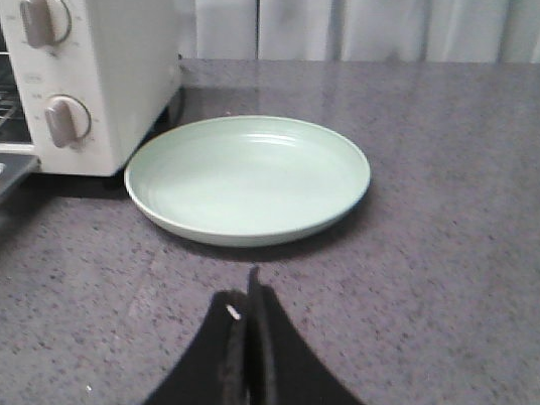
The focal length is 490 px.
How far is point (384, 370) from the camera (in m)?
0.266
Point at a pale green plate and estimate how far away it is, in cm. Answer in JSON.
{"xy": [233, 180], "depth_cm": 42.8}
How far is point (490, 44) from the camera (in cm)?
67.0
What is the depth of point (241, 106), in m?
0.582
